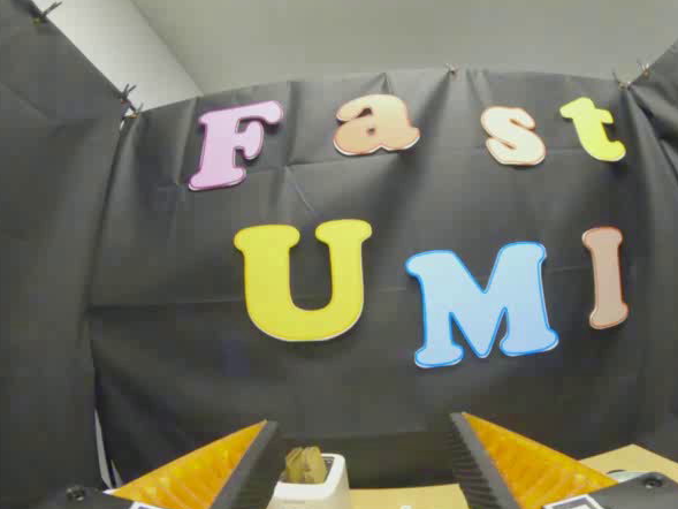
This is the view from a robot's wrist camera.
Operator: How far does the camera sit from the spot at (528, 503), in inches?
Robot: I'd say 2.6 in.
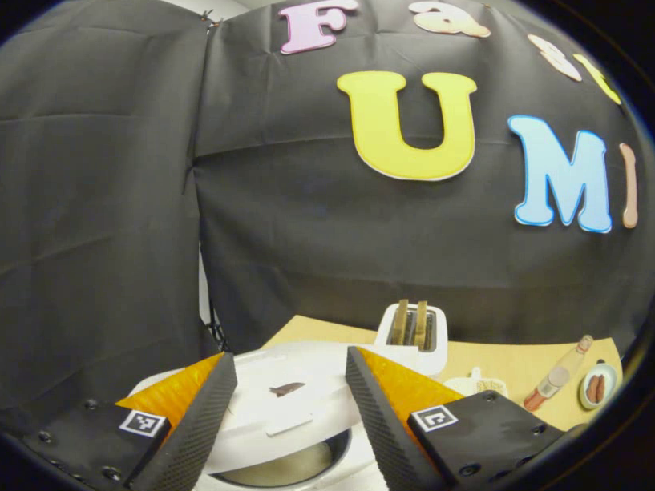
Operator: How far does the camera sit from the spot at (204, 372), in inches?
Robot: I'd say 4.3 in.
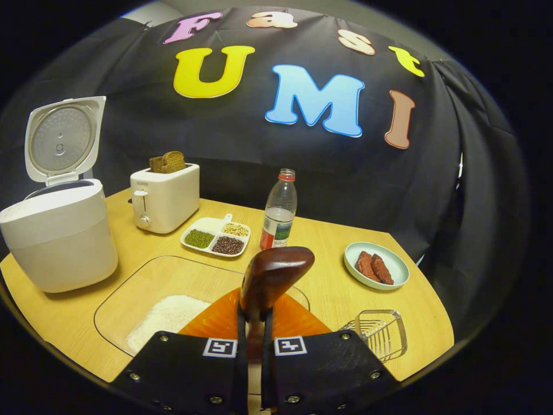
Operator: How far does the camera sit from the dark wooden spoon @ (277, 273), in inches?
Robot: I'd say 2.9 in.
